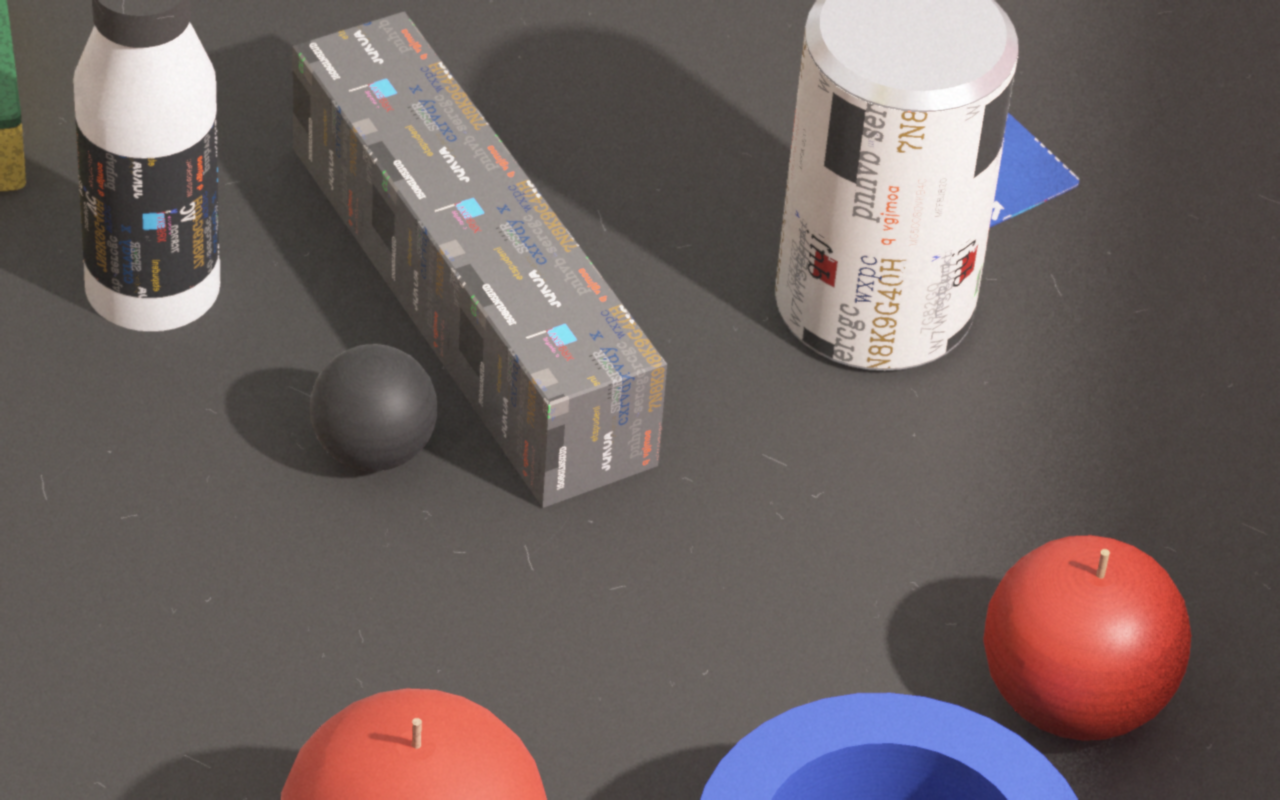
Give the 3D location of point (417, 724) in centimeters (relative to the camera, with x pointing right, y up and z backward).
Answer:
(-6.1, -8.9, -112.1)

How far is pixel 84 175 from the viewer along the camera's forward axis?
129.4 centimetres

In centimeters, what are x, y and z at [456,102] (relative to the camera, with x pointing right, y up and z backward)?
(-6.0, 9.7, -134.3)

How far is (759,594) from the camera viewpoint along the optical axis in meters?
1.27

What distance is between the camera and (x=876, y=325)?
131.6 centimetres

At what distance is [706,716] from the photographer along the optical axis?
123.2 centimetres

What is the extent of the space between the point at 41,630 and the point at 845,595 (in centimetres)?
24.6

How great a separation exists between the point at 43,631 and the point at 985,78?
332 millimetres

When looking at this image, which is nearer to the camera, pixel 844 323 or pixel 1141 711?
pixel 1141 711

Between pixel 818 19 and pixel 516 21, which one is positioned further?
pixel 516 21

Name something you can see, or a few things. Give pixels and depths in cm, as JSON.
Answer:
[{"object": "can", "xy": [893, 176], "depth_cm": 126.9}, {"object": "ball", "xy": [373, 407], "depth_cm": 126.4}]

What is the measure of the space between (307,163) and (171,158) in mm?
111

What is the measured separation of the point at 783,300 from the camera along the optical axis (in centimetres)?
133.9

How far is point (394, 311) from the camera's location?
1342mm

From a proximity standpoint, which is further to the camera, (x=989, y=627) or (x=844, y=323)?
(x=844, y=323)

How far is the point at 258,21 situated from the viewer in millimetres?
1436

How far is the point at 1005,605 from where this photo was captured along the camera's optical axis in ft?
3.98

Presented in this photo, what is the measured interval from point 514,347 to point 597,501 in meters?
0.06
